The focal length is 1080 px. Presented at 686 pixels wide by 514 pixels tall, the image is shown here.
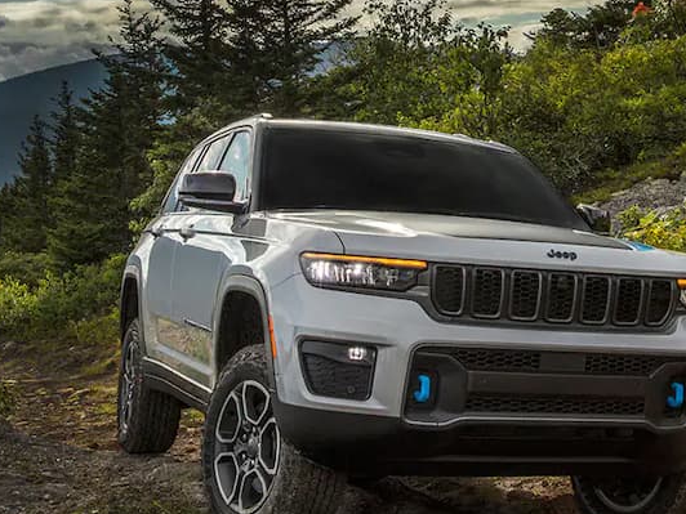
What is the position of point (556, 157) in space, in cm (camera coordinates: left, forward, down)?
(-269, 1348, -125)

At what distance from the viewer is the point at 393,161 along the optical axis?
5.69 m

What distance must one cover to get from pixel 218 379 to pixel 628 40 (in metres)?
16.5

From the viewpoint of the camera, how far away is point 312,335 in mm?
4038

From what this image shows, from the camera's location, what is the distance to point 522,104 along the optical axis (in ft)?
46.0

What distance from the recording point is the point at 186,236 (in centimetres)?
617

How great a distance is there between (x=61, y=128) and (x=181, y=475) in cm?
7374

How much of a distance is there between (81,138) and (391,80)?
1308 inches

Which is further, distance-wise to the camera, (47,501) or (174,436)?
(174,436)

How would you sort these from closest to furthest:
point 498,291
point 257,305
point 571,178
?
point 498,291
point 257,305
point 571,178

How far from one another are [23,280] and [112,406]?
30.0 m

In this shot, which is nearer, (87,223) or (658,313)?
(658,313)

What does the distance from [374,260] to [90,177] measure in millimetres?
35628

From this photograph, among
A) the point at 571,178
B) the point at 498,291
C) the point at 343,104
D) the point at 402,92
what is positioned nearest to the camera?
the point at 498,291

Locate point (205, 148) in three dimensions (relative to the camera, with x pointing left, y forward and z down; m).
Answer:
(0.88, 7.02, -0.70)

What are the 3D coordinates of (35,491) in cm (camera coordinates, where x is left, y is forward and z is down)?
(173, 615, 133)

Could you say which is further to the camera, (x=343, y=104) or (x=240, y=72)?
(x=240, y=72)

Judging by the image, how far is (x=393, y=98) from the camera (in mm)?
17252

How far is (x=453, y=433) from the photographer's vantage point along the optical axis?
3.92 meters

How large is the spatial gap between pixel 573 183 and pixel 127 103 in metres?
36.3

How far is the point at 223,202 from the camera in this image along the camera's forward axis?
525 cm

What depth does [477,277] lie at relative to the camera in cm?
404

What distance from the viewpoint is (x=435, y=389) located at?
12.9 ft
